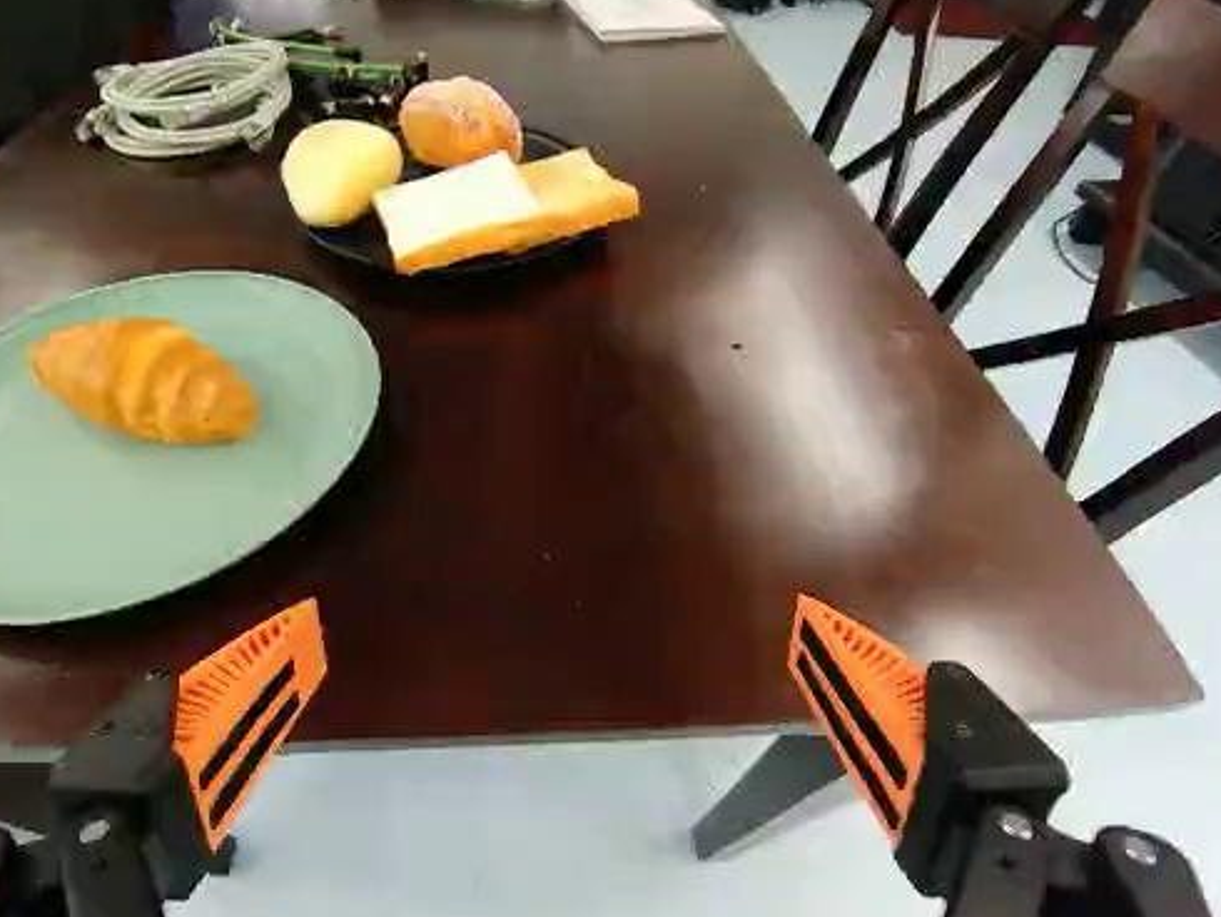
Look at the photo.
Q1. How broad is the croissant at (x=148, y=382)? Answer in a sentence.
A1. To fit around the croissant at (x=148, y=382), the fingers should spread 6.7 cm.

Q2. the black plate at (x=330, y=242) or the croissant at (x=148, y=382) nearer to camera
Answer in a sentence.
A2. Comparing how far the black plate at (x=330, y=242) and the croissant at (x=148, y=382) are from the camera, the nearer is the croissant.

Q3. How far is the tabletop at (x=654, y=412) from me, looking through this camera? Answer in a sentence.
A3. Seen from the camera, the tabletop at (x=654, y=412) lies at a depth of 35.3 cm.

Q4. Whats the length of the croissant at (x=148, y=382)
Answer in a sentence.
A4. The true length of the croissant at (x=148, y=382), not its pixel size, is 11.1 cm.

